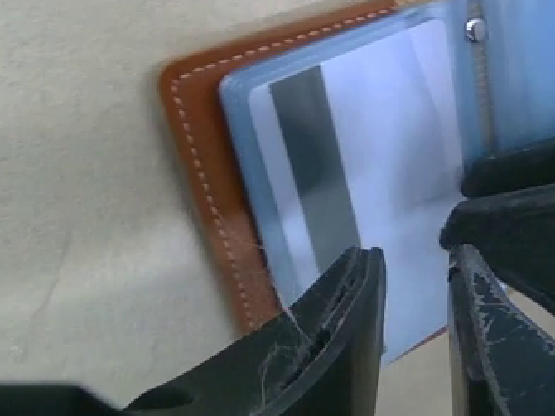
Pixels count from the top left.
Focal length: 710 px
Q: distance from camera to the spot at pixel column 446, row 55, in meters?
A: 0.171 m
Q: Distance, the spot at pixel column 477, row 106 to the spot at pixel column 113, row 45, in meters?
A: 0.089 m
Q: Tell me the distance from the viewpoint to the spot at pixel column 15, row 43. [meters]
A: 0.146 m
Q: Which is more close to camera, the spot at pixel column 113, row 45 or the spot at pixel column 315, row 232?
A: the spot at pixel column 113, row 45
